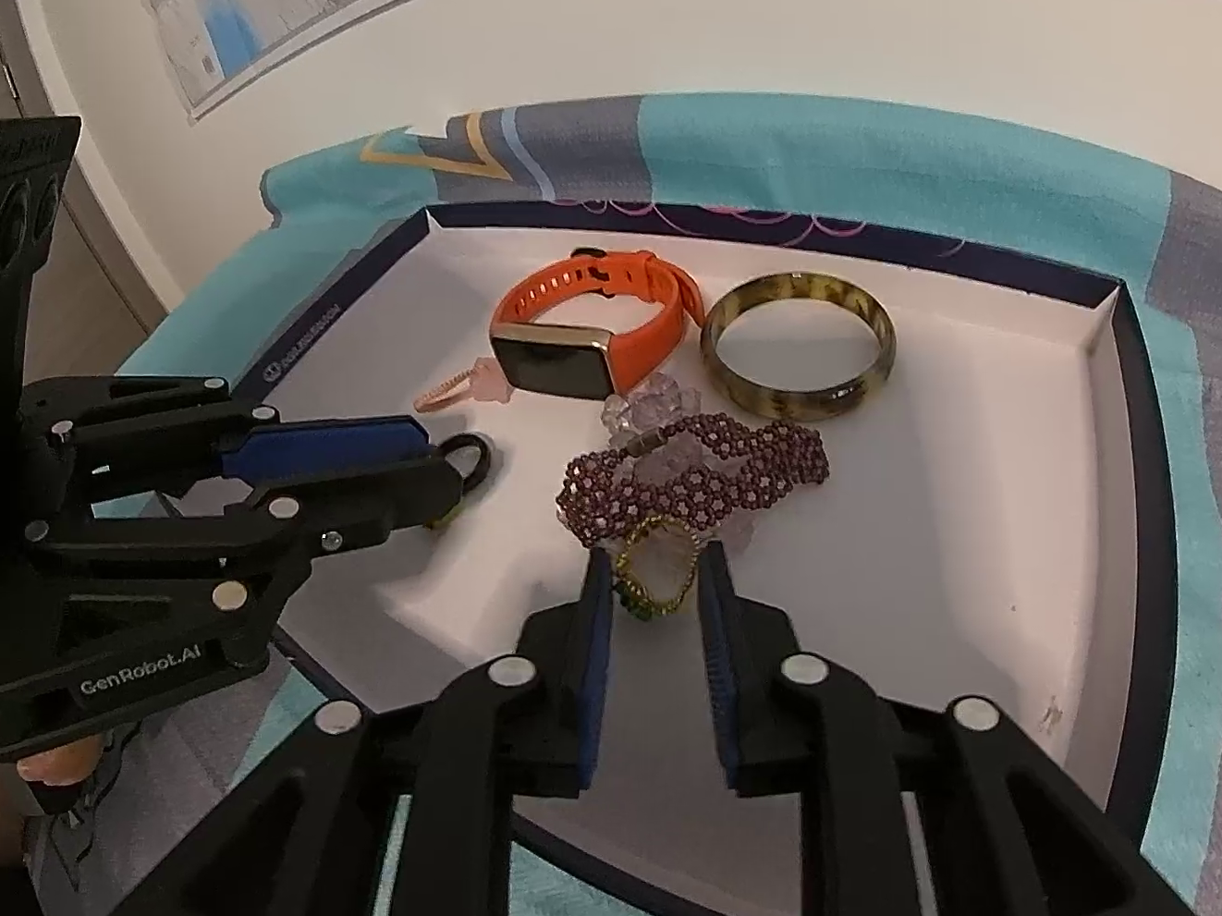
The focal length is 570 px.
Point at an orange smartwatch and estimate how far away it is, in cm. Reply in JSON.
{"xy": [551, 359], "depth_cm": 17.0}
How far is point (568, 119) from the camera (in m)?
0.272
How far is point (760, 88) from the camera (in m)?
0.231
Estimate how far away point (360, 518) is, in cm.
11.6
